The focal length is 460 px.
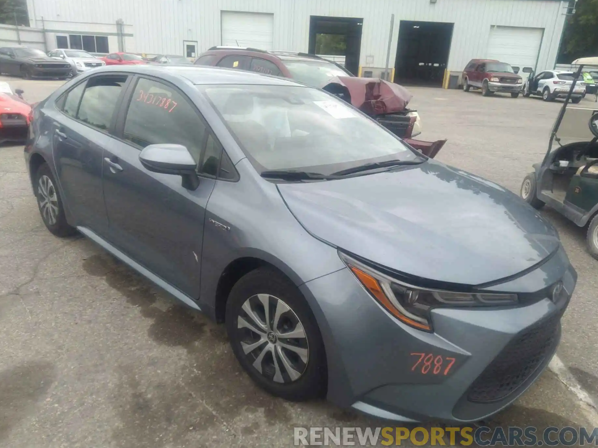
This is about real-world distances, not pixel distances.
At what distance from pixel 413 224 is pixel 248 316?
965mm

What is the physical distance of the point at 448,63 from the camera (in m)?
31.6

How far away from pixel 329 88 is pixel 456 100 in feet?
58.5

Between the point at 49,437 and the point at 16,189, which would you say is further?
the point at 16,189

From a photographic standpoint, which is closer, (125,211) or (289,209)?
(289,209)

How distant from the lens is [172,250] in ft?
9.19

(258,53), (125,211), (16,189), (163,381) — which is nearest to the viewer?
(163,381)

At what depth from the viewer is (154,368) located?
2.67 metres

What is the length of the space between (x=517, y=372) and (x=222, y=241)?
5.08ft

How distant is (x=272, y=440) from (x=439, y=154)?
7795 mm

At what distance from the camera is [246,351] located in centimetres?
248

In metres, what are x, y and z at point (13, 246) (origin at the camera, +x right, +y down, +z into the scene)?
(-2.57, 0.20, 4.19)

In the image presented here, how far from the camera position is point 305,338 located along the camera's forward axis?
7.03ft

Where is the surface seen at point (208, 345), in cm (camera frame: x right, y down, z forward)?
(-56, 76, 290)

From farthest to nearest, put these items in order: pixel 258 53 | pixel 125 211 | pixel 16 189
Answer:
pixel 258 53 > pixel 16 189 > pixel 125 211

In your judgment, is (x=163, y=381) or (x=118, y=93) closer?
(x=163, y=381)

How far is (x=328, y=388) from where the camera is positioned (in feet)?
7.04

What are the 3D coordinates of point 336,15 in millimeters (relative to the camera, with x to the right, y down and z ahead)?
(2498, -13733, 30667)

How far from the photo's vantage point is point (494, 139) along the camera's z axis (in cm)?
1128

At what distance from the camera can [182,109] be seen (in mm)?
2889

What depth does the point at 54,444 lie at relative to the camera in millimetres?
2136

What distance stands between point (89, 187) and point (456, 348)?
2824mm

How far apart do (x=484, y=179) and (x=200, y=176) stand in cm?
189
